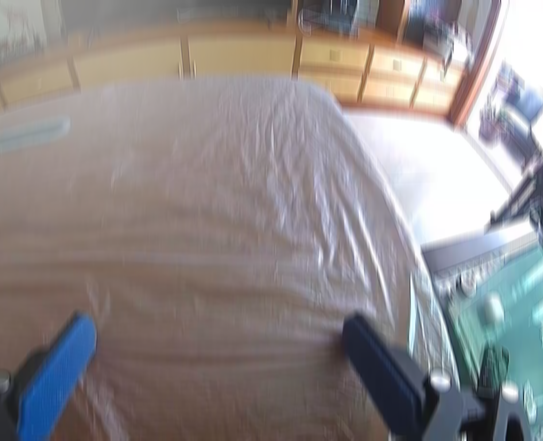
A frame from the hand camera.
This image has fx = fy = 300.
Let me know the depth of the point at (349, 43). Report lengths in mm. 1376
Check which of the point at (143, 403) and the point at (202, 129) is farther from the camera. point at (202, 129)
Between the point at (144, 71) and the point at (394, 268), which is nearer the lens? point at (394, 268)
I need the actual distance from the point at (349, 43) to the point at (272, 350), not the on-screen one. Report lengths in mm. 1680
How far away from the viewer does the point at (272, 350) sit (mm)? 107
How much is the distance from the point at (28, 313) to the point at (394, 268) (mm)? 174
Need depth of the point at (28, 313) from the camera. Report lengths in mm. 94
